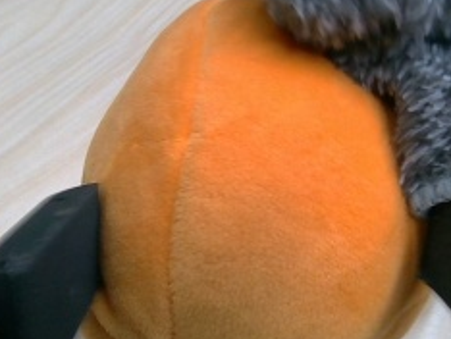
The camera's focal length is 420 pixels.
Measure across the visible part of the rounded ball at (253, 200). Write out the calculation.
Physical size ≈ 6.2 cm
Endpoints: (103, 200), (403, 200)
Apparent size = 403 − 103 = 300 px
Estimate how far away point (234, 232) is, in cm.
7.6
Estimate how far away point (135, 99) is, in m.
0.091
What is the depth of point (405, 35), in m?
0.100
